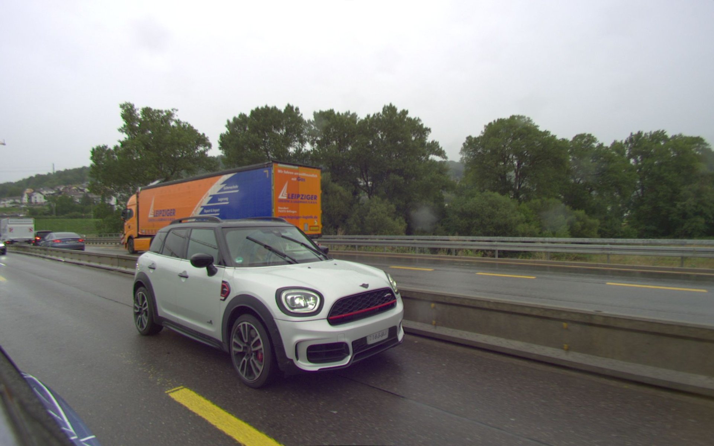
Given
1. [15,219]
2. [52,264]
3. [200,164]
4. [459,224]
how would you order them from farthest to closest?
[459,224] → [200,164] → [15,219] → [52,264]

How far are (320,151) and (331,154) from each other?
21.6 feet

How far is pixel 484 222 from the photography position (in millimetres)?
70057

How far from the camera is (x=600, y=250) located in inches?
522

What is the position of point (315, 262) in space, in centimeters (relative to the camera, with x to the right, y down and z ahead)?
(-48, 52, 493)

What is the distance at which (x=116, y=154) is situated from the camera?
2755 inches

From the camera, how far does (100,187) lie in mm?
65474

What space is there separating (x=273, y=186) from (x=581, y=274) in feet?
38.6

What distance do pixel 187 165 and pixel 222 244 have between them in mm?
65798

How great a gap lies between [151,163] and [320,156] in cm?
2859

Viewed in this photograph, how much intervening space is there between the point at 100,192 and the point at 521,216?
76.3 m

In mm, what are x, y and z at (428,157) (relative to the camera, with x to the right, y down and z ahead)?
(16013, -13148, 77570)

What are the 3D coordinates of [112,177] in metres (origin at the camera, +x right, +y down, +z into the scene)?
(-40.81, -7.46, 63.48)

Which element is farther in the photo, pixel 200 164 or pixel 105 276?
pixel 200 164

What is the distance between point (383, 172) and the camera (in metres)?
75.9

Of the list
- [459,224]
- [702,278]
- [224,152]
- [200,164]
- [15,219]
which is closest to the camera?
[702,278]

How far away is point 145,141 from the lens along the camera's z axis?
60509mm

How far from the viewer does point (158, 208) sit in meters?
21.0

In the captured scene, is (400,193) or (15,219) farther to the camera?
(400,193)

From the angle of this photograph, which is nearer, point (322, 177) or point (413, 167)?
point (322, 177)

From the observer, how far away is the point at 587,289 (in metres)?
13.4

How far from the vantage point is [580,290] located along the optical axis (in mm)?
13457

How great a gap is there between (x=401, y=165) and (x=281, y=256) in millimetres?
66880
